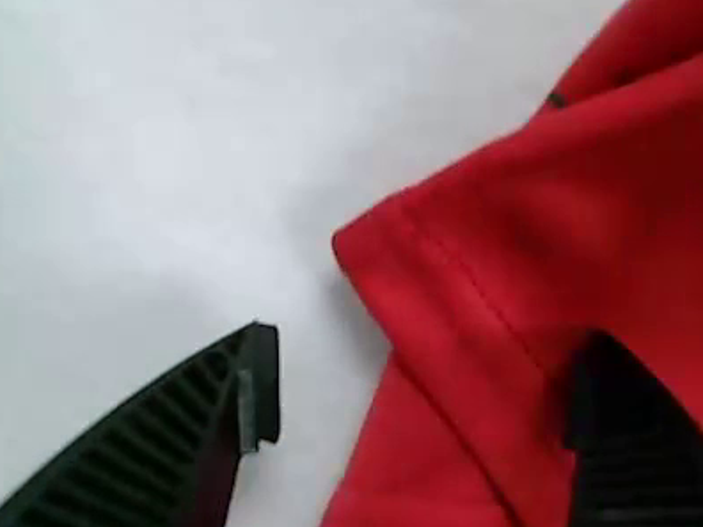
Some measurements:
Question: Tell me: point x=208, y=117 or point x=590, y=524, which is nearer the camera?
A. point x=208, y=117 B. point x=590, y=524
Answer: B.

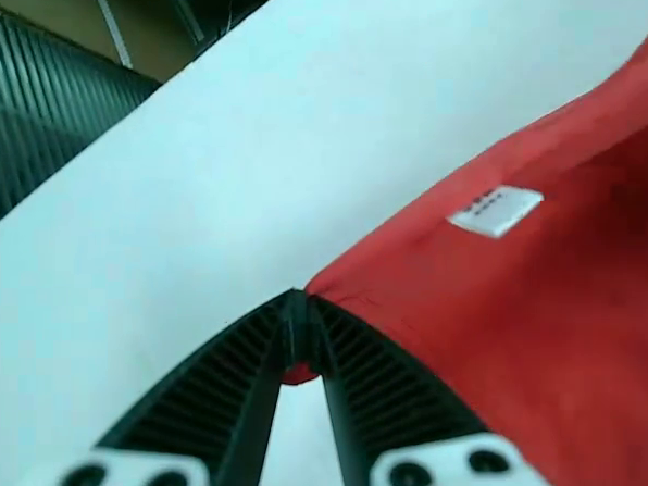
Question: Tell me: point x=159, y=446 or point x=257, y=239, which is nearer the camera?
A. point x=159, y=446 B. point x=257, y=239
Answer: A.

